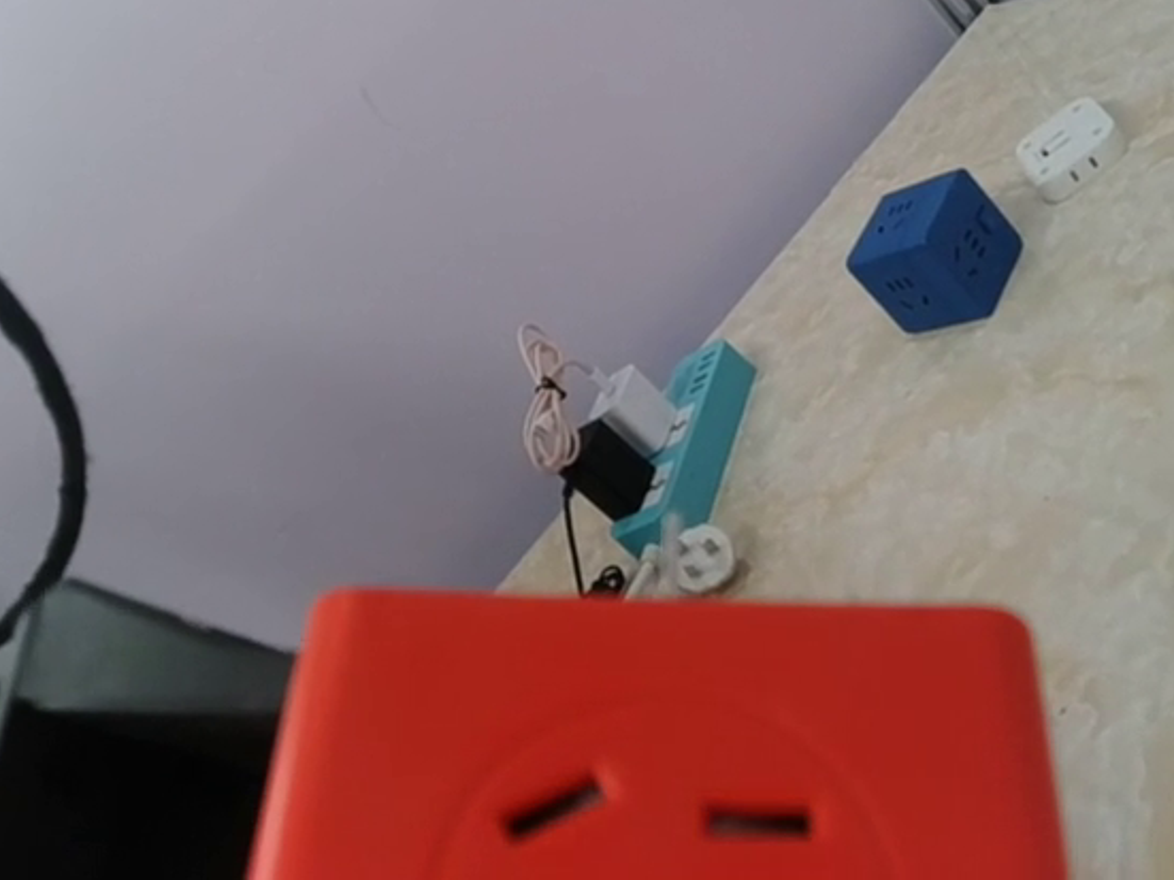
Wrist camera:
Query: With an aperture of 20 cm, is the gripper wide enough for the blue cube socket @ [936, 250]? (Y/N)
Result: Y
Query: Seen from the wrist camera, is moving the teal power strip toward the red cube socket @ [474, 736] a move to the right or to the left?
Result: left
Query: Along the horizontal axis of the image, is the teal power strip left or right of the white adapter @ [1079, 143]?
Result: left
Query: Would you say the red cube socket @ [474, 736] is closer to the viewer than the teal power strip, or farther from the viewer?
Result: closer
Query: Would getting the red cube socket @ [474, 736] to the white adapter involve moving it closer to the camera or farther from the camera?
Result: farther
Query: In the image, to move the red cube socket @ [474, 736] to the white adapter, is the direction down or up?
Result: up
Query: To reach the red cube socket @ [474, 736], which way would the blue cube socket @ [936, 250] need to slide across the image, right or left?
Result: left
